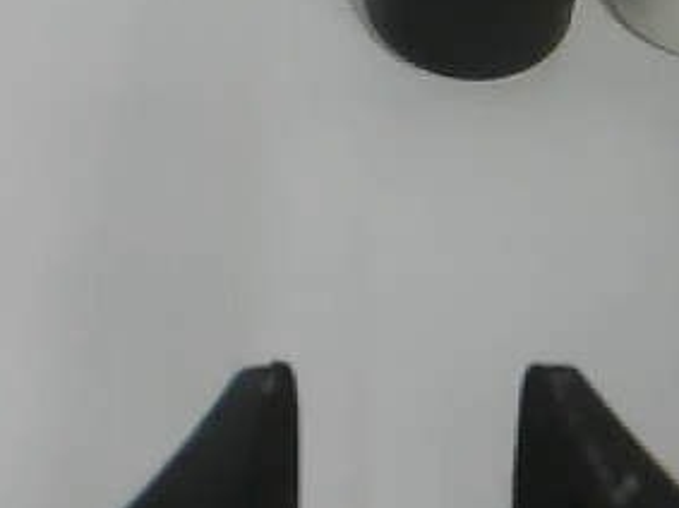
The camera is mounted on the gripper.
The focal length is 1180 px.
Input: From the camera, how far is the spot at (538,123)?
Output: 18.6 inches.
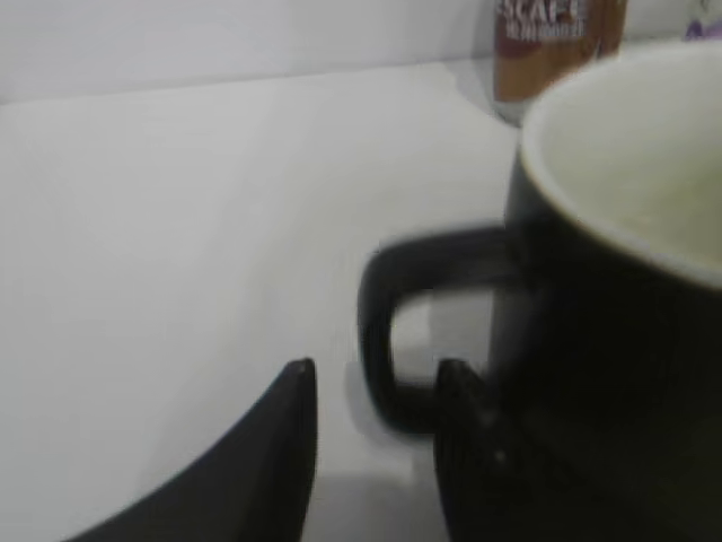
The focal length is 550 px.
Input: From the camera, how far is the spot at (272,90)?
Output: 13.7 inches.
